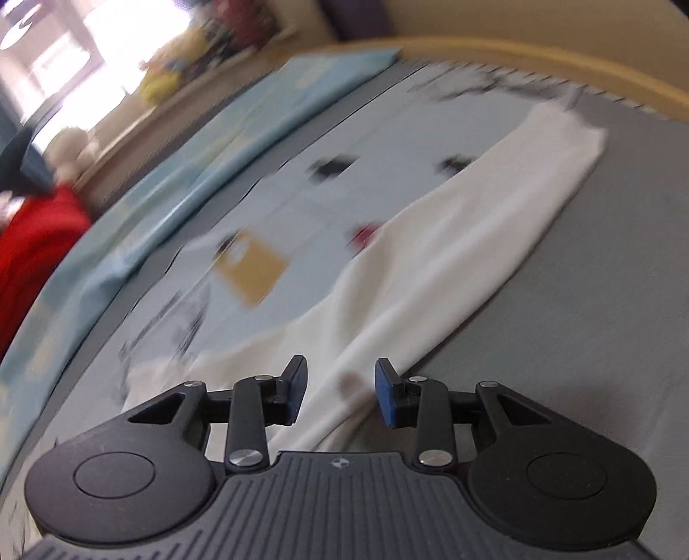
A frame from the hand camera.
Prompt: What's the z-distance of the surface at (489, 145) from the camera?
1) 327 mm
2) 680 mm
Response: 1

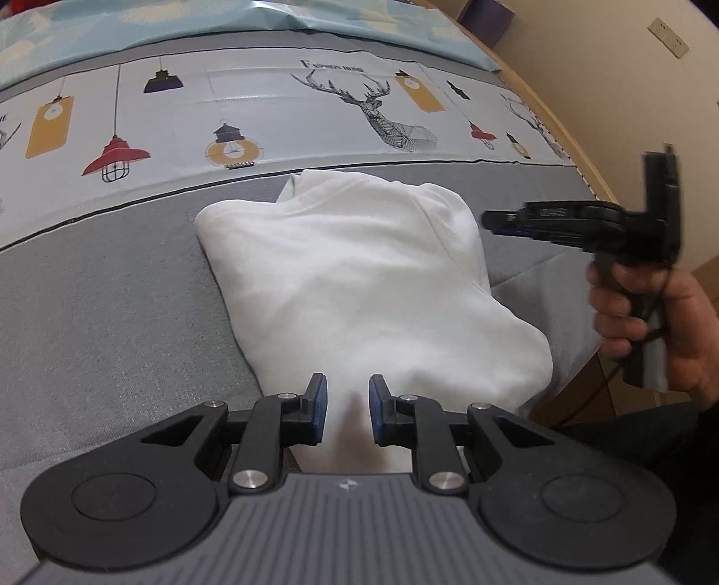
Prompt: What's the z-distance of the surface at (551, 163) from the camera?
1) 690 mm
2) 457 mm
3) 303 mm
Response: 1

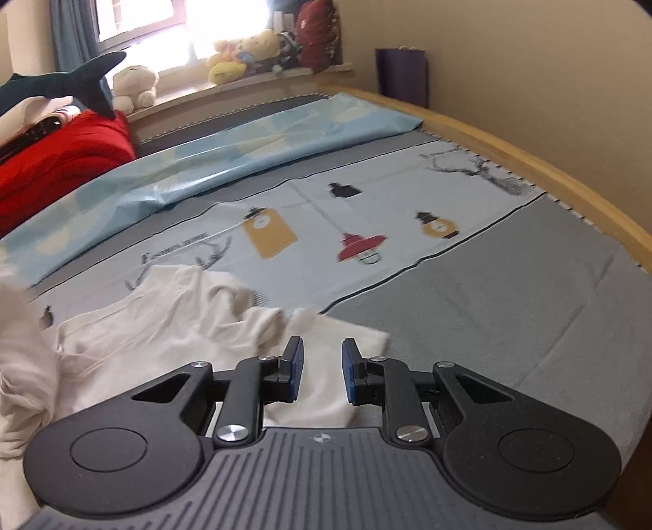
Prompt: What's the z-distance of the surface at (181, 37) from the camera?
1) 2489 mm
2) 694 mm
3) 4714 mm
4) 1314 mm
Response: 4

